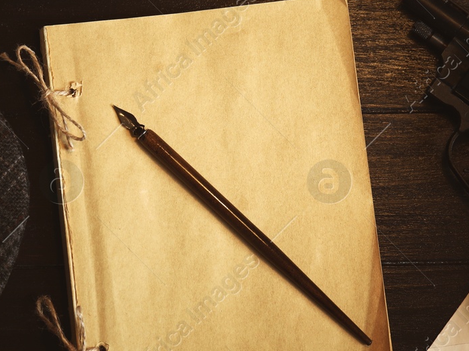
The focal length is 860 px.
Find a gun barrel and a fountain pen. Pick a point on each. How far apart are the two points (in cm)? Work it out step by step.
Gun barrel: at (437, 14), depth ≈ 42.4 cm
Fountain pen: at (234, 219), depth ≈ 42.2 cm
Offset across the image ≈ 14.2 cm
Depth offset = 42.4 − 42.2 = 0.2 cm
Total distance = √(offset across the image² + depth offset²) = √(14.2² + 0.2²) = 14.2 cm
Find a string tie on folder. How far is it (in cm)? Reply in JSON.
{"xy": [50, 95], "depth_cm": 42.5}
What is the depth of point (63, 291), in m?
0.42
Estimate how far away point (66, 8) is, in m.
0.44
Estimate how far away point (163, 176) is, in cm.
42.9
